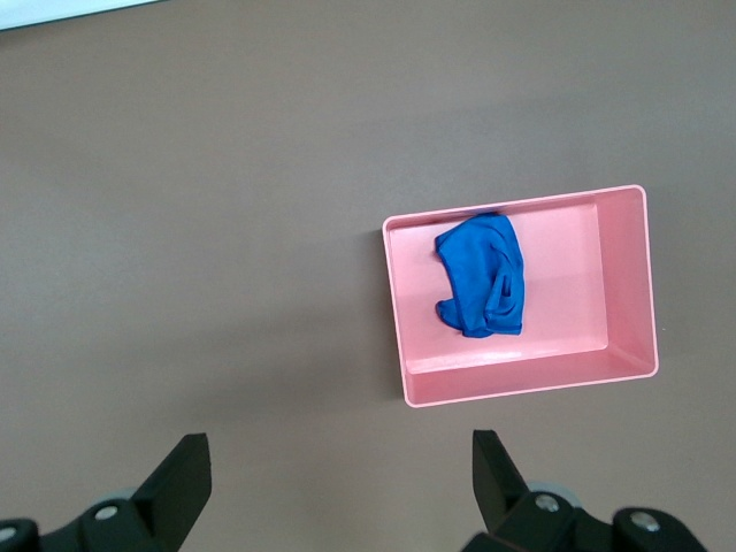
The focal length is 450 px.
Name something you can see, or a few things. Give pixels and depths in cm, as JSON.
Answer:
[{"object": "pink bin", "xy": [519, 384], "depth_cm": 58.7}]

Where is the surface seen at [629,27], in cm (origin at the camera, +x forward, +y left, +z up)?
(60.8, -35.7, 34.6)

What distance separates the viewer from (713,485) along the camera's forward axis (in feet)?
2.20

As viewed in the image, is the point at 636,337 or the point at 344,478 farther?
the point at 344,478

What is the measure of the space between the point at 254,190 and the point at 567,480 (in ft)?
2.09

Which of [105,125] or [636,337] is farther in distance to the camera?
[105,125]

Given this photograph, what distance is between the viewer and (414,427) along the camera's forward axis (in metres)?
0.67

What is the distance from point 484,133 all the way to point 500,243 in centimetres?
15.7

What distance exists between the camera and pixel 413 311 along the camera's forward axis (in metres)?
0.65

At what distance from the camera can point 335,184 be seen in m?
0.63

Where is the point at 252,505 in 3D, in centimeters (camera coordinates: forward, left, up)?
(68.1, 18.2, -35.1)

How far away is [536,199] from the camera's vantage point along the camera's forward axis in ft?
1.79

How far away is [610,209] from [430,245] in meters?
0.25

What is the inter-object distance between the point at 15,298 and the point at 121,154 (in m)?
0.27

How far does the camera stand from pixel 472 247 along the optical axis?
611mm

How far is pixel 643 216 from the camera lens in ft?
1.77

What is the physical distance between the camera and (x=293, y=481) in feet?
2.22

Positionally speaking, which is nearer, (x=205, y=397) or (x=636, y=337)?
(x=636, y=337)
